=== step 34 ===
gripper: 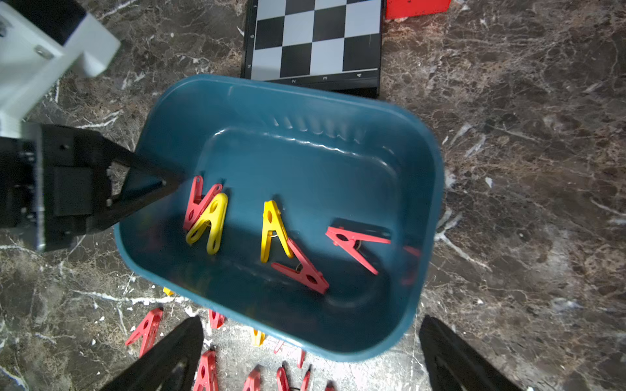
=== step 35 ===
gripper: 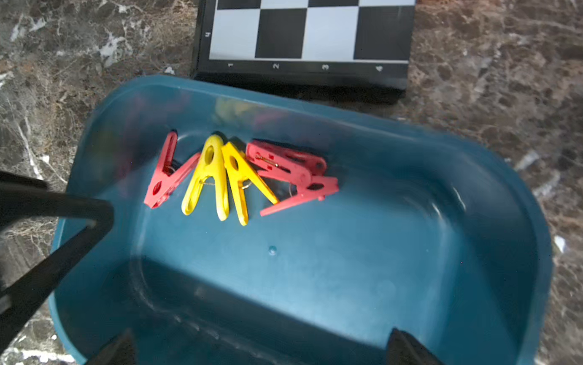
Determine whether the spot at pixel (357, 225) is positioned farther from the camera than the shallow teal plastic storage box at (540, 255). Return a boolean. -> true
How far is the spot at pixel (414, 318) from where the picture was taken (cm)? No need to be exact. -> 19 cm
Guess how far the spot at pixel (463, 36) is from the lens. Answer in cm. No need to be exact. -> 21 cm
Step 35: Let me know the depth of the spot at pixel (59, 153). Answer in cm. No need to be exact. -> 24 cm
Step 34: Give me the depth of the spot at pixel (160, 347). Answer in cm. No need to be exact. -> 7 cm
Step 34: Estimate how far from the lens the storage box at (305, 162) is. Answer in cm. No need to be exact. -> 23 cm
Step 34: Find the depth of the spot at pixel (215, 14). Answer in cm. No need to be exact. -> 29 cm
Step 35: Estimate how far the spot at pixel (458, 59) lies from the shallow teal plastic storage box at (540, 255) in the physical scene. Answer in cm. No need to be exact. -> 13 cm
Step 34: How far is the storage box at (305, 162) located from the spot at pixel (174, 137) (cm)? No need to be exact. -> 14 cm
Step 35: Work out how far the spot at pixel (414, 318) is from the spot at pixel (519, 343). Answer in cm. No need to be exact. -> 7 cm
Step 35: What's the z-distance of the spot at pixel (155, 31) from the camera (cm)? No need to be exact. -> 23 cm
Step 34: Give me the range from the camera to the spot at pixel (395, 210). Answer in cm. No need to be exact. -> 20 cm
